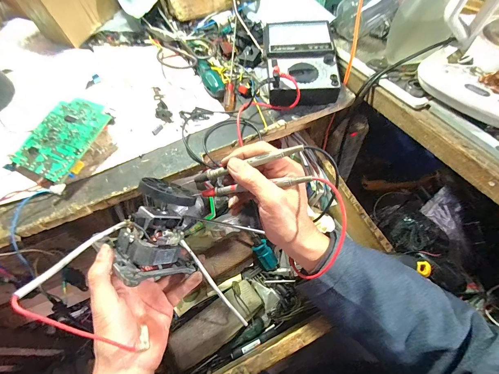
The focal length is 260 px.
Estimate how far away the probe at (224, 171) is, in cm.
28.7
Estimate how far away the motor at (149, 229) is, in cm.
30.6
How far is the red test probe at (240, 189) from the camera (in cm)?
29.2
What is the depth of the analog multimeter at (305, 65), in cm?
43.2
